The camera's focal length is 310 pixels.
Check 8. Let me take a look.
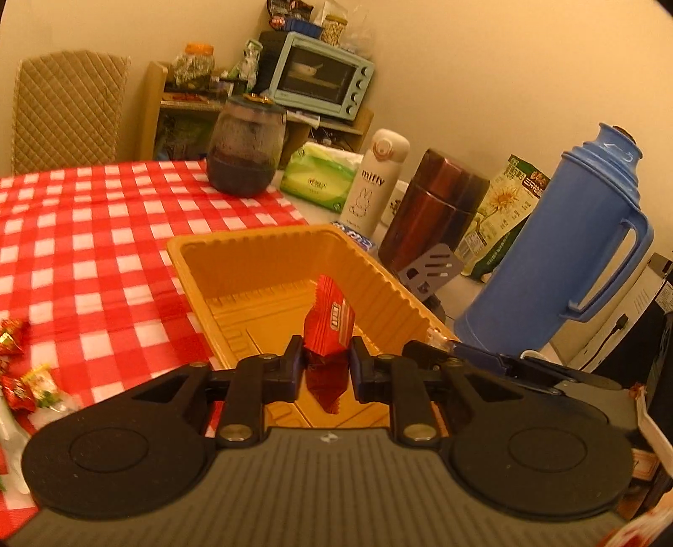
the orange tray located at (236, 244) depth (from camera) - 301 millimeters
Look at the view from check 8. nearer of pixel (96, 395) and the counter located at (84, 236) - Pixel (96, 395)
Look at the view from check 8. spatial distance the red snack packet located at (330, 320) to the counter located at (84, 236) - 347 millimeters
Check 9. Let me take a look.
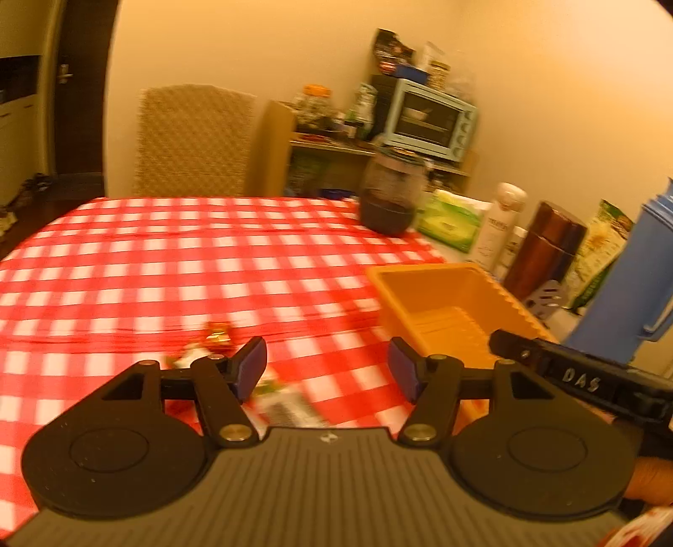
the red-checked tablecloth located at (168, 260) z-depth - 400 millimeters
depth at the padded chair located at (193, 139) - 994 millimeters
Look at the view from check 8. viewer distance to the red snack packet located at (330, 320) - 140 millimeters
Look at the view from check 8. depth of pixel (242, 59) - 1032 millimeters
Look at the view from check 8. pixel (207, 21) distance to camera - 915 millimeters
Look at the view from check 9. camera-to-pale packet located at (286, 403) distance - 248 millimeters
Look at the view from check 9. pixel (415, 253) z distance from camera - 578 millimeters
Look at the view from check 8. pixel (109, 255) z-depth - 298 millimeters
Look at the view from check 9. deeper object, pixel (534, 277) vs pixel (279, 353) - Pixel (534, 277)
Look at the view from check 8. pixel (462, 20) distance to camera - 828 millimeters
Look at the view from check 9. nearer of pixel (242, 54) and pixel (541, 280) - Pixel (541, 280)
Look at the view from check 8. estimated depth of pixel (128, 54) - 812 millimeters
